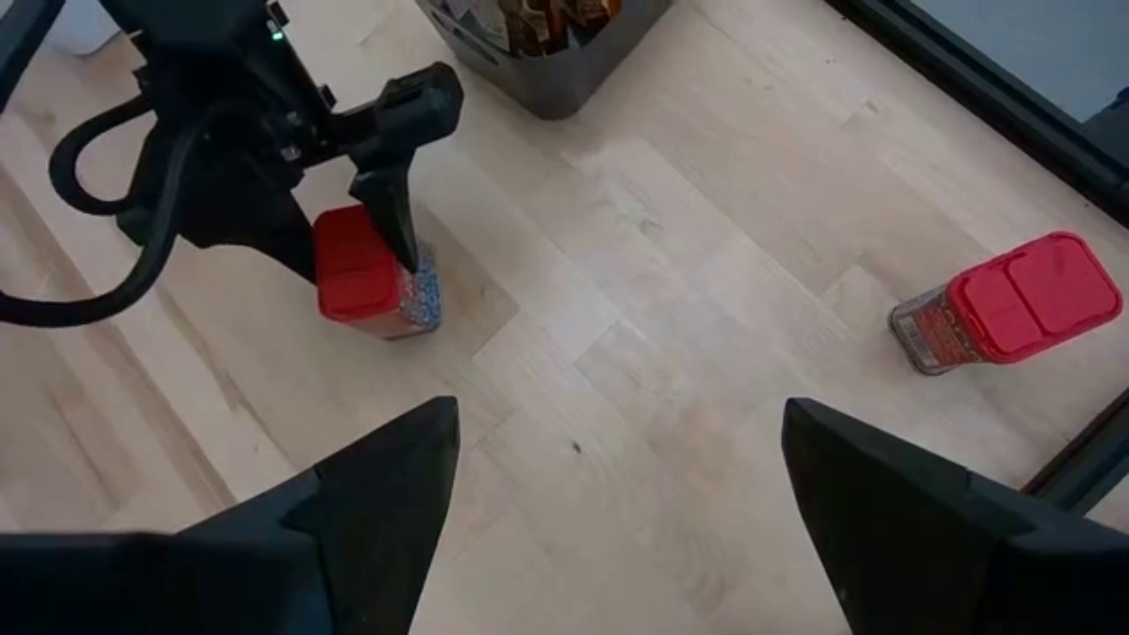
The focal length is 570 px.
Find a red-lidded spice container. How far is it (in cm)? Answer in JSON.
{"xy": [1036, 297], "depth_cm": 26.5}
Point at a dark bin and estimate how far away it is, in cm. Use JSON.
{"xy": [551, 85], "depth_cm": 35.8}
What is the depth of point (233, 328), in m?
0.415
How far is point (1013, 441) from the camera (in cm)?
32.8
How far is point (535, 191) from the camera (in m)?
0.400
